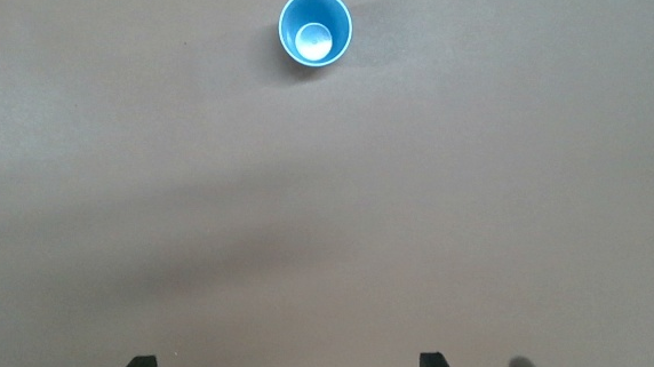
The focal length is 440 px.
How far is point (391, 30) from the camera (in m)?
0.573
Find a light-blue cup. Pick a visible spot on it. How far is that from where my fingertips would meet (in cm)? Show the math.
Where the fingertips would meet: at (290, 358), depth ~ 16.4 cm
Light-blue cup: at (314, 23), depth ~ 56.7 cm
Ahead = object depth - fingertip depth = 56.7 - 16.4 = 40.3 cm
Right of the fingertips ~ 0.5 cm
Down from the fingertips ~ -28.3 cm
Straight-line distance = sqrt(ahead**2 + right**2 + down**2) = sqrt(40.3**2 + 0.5**2 + (-28.3)**2) = 49.2 cm
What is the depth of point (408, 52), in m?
0.579
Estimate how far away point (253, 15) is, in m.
0.567
